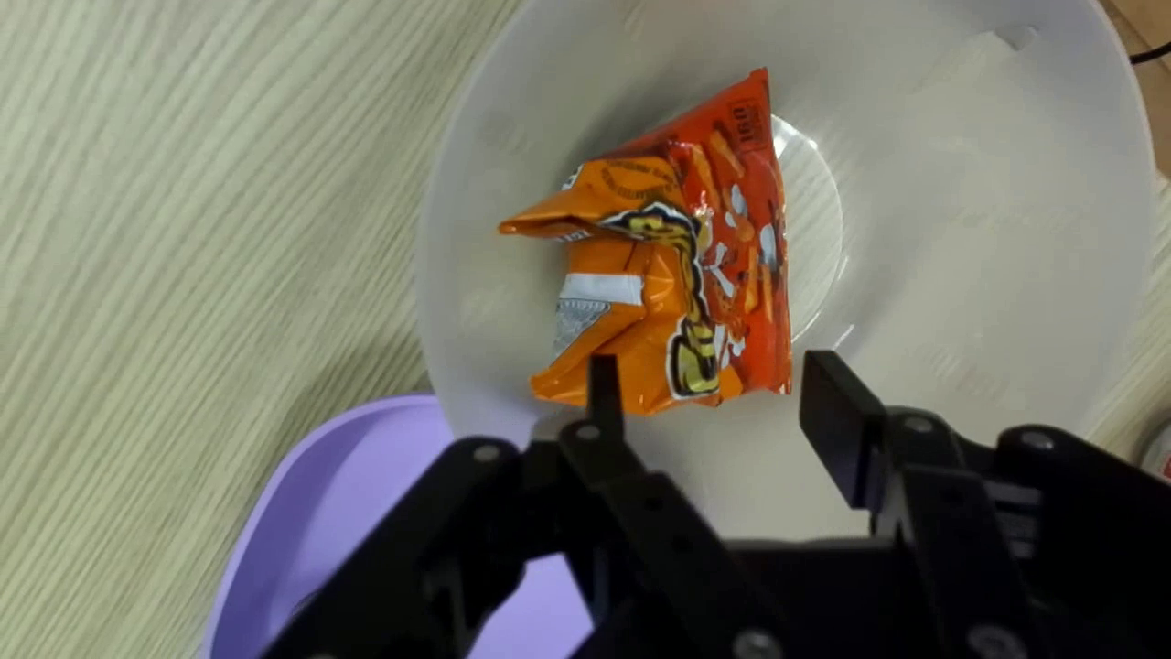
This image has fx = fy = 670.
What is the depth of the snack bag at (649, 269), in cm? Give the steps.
True size ≈ 8.1 cm
Edge pixels: (631, 142), (669, 407)
Apparent size = √((669 - 631)² + (407 - 142)²) = 268 px
Distance = focal length · true size / apparent size = 670 · 8.1 / 268 = 20.2 cm
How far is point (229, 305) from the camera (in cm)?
24.9
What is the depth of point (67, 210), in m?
0.235
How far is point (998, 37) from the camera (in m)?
0.193
